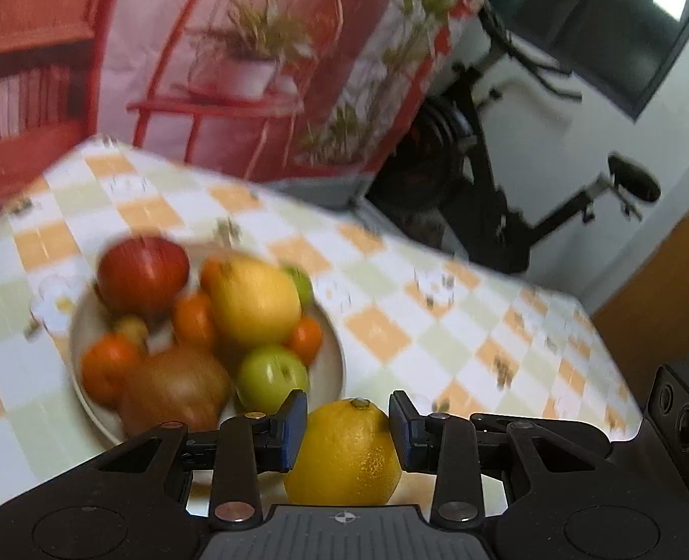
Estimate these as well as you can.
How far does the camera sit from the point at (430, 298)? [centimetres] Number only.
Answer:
43.6
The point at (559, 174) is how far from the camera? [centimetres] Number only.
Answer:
130.3
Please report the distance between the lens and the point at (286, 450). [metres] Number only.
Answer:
0.101
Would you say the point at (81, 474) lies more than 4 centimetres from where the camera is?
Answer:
yep
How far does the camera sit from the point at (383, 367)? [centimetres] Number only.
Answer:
32.4
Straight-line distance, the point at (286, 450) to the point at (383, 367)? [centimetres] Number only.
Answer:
23.1
